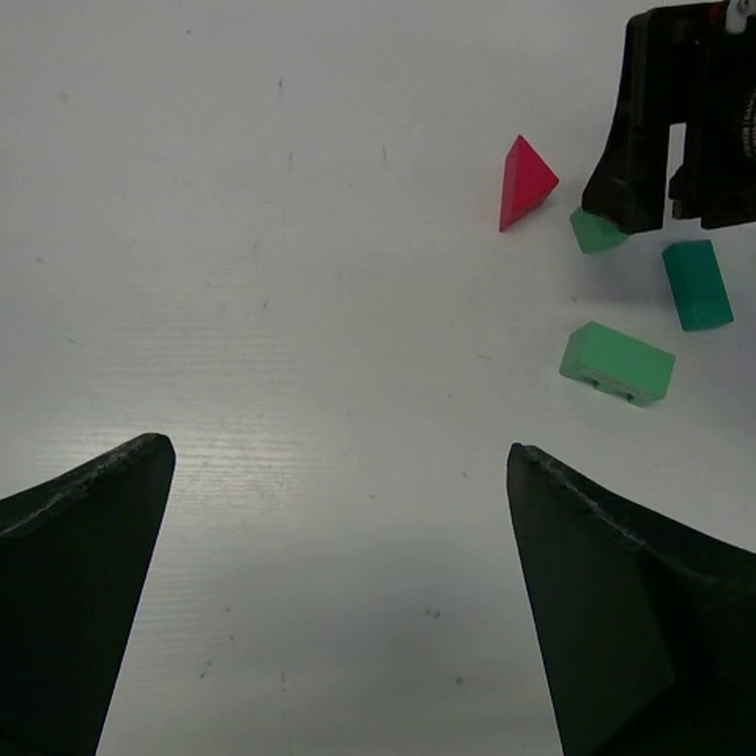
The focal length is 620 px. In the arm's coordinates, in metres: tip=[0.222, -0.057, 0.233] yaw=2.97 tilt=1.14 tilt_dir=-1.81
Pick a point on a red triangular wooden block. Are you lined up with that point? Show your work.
Red triangular wooden block: pixel (529, 180)
Where the gripper would land if it went straight down: (300, 504)
Gap right in the picture ≈ 0.139 m
Gap up in the picture ≈ 0.205 m
Picture right, in the arm's axes = (cos(yaw), sin(yaw)) = (cos(2.97), sin(2.97)) = (-0.985, 0.171)
Picture up, in the arm's axes = (-sin(yaw), cos(yaw)) = (-0.171, -0.985)
Move = gap right × picture right + gap up × picture up = 0.139 × (-0.985, 0.171) + 0.205 × (-0.171, -0.985) = (-0.172, -0.178) m
New position = tip + move = (0.222, -0.057) + (-0.172, -0.178) = (0.050, -0.235) m
Length of the move = √((-0.172)² + (-0.178)²) = 0.248 m
Lined up (within 0.02 m)? 0.248 ≥ 0.02, so no
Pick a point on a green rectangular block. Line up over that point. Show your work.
Green rectangular block: pixel (701, 303)
Where the gripper would land if it went straight down: (300, 504)
Gap right in the picture ≈ 0.261 m
Gap up in the picture ≈ 0.134 m
Picture right, in the arm's axes = (cos(yaw), sin(yaw)) = (cos(2.97), sin(2.97)) = (-0.985, 0.171)
Picture up, in the arm's axes = (-sin(yaw), cos(yaw)) = (-0.171, -0.985)
Move = gap right × picture right + gap up × picture up = 0.261 × (-0.985, 0.171) + 0.134 × (-0.171, -0.985) = (-0.280, -0.087) m
New position = tip + move = (0.222, -0.057) + (-0.280, -0.087) = (-0.058, -0.144) m
Length of the move = √((-0.280)² + (-0.087)²) = 0.293 m
Lined up before the move (within 0.02 m)? 0.293 ≥ 0.02, so no
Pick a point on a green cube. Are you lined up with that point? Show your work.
Green cube: pixel (629, 369)
Where the gripper would land if it went straight down: (300, 504)
Gap right in the picture ≈ 0.196 m
Gap up in the picture ≈ 0.082 m
Picture right, in the arm's axes = (cos(yaw), sin(yaw)) = (cos(2.97), sin(2.97)) = (-0.985, 0.171)
Picture up, in the arm's axes = (-sin(yaw), cos(yaw)) = (-0.171, -0.985)
Move = gap right × picture right + gap up × picture up = 0.196 × (-0.985, 0.171) + 0.082 × (-0.171, -0.985) = (-0.207, -0.047) m
New position = tip + move = (0.222, -0.057) + (-0.207, -0.047) = (0.015, -0.104) m
Length of the move = √((-0.207)² + (-0.047)²) = 0.212 m
Lined up (within 0.02 m)? 0.212 ≥ 0.02, so no
